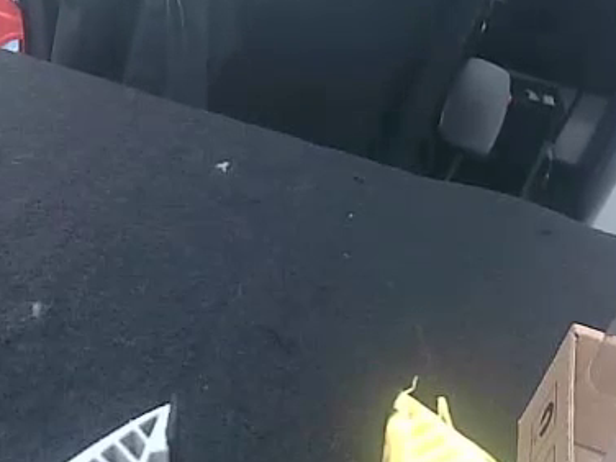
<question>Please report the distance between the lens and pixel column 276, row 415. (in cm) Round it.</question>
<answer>Roughly 28 cm from the viewpoint.</answer>
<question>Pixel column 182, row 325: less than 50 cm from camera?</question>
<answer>Yes</answer>
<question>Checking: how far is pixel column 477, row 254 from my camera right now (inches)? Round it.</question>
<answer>Maybe 16 in.</answer>
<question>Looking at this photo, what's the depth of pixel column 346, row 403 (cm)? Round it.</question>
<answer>Maybe 30 cm.</answer>
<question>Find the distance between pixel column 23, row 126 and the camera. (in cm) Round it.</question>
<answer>Depth: 42 cm.</answer>
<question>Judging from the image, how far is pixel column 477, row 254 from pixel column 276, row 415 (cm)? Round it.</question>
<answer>approx 17 cm</answer>
